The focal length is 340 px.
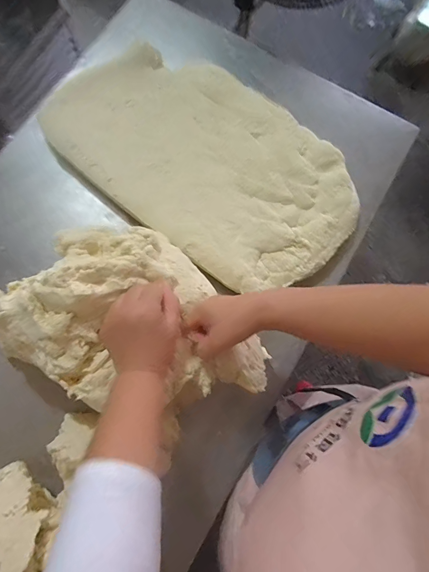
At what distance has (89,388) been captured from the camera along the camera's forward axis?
43.1 cm

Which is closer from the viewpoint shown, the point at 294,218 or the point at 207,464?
the point at 207,464

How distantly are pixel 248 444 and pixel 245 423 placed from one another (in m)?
0.032

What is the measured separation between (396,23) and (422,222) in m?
1.159

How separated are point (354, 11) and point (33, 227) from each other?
7.271 ft

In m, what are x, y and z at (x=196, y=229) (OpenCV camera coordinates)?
(-0.030, -0.094, 0.562)

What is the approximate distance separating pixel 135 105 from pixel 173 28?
23.9 cm

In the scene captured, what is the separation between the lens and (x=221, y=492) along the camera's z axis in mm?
507

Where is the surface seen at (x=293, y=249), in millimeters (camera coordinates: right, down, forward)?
(131, -60, 566)

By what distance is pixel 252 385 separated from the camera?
48.7 centimetres

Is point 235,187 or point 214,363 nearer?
point 214,363

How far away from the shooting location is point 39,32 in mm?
1217

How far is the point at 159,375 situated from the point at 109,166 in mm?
381

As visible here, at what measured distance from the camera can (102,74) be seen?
23.60 inches

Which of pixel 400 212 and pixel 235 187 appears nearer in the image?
pixel 235 187

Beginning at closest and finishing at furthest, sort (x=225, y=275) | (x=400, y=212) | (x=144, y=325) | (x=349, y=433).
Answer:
(x=349, y=433), (x=144, y=325), (x=225, y=275), (x=400, y=212)

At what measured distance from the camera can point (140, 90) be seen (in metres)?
0.596

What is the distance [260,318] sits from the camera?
1.350 ft

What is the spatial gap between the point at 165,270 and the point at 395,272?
5.021 feet

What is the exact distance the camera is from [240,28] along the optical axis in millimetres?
825

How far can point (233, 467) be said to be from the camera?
0.527 m

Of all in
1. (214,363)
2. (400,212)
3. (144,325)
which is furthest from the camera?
(400,212)

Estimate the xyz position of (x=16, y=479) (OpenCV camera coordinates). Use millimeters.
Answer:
(-246, 241, 413)
